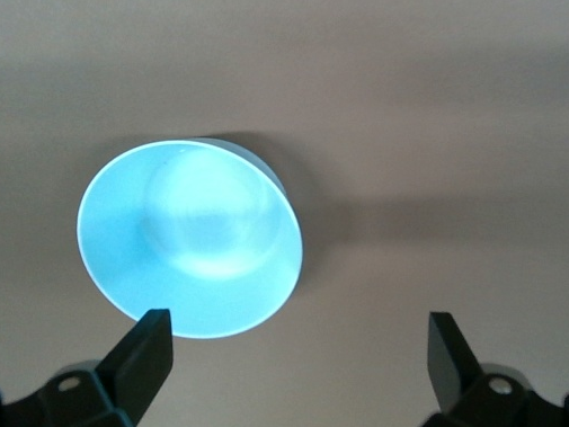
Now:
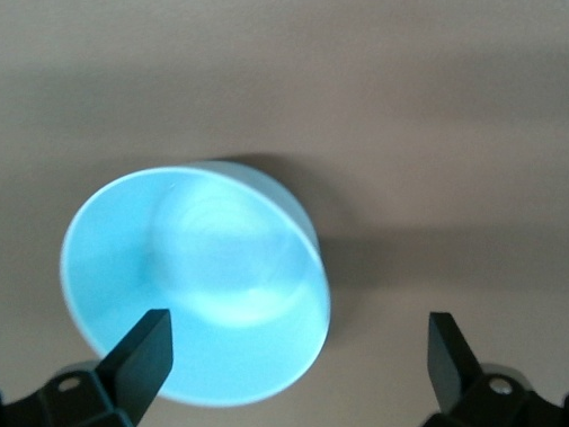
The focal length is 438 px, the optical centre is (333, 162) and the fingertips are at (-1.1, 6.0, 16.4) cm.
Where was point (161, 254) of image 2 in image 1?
[155, 218]
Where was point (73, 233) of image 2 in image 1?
[87, 199]
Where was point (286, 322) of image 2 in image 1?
[261, 274]
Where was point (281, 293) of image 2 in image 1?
[257, 250]
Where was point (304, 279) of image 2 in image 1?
[277, 238]
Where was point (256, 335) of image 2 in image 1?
[235, 285]
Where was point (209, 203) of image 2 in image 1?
[198, 173]
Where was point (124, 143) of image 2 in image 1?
[123, 123]
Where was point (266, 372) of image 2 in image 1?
[242, 312]
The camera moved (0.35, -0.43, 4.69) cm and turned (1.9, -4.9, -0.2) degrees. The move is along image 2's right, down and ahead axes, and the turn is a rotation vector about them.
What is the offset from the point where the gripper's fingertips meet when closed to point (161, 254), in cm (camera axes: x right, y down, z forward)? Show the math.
Same point in image 1: (155, 218)
Lens distortion: small
Corrected for the turn = (155, 218) rotated by (-1.9, 4.9, 0.2) degrees = (196, 230)
Disparity in x = 196 - 161 = 35 px
Pixels from centre = 196 - 333 = -137 px
Depth = (focal length * move right - pixels from centre * move ahead) / disparity = (438 * 0.35 - (-137) * 4.69) / 35 = (153.3 - (-642.53)) / 35 = 795.83 / 35 = 22.7 cm
Right of the camera = (x - centre x) * depth / focal length = (161 - 333) * 22.7 / 438 = -8.9 cm
Down from the camera = (y - centre y) * depth / focal length = (254 - 162) * 22.7 / 438 = 4.8 cm
Offset = (right, down, depth) - fingertips = (-8.9, 4.8, 22.7) - (-1.1, 6.0, 16.4) = (-7.8, -1.2, 6.3) cm
Between the fingers? no
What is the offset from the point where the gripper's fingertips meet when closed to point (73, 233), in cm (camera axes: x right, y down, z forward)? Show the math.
Same point in image 1: (87, 199)
Lens distortion: small
Corrected for the turn = (87, 199) rotated by (-1.9, 4.9, 0.2) degrees = (133, 211)
Disparity in x = 133 - 73 = 60 px
Pixels from centre = 133 - 333 = -200 px
Depth = (focal length * move right - pixels from centre * move ahead) / disparity = (438 * 0.35 - (-200) * 4.69) / 60 = (153.3 - (-938)) / 60 = 1091.3 / 60 = 18.2 cm
Right of the camera = (x - centre x) * depth / focal length = (73 - 333) * 18.2 / 438 = -10.8 cm
Down from the camera = (y - centre y) * depth / focal length = (233 - 162) * 18.2 / 438 = 3.0 cm
Offset = (right, down, depth) - fingertips = (-10.8, 3.0, 18.2) - (-1.1, 6.0, 16.4) = (-9.7, -3.0, 1.8) cm
Between the fingers? no
